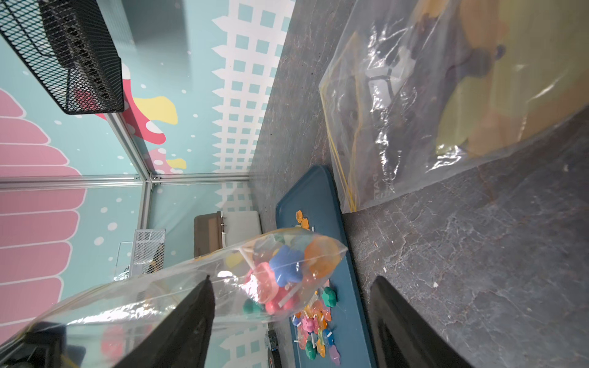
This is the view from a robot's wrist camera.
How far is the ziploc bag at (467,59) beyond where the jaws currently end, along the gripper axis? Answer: 0.103 m
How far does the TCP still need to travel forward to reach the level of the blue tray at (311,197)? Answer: 0.246 m
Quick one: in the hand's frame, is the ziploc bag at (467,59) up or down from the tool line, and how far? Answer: up by 0.093 m
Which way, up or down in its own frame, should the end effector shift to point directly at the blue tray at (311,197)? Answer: down
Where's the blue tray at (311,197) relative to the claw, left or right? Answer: right
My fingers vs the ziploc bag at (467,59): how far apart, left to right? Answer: right by 0.124 m
